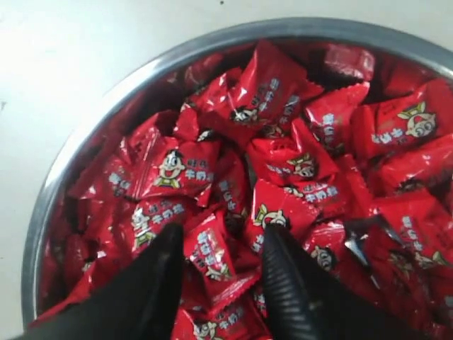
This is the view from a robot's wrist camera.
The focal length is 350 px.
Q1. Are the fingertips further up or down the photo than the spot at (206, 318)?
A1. up

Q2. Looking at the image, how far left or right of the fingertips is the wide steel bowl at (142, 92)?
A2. 35 millimetres to the left

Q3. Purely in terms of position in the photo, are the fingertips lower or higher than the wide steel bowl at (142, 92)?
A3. lower

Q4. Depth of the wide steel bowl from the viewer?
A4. 154 millimetres

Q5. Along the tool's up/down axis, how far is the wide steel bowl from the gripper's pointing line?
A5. 44 millimetres up

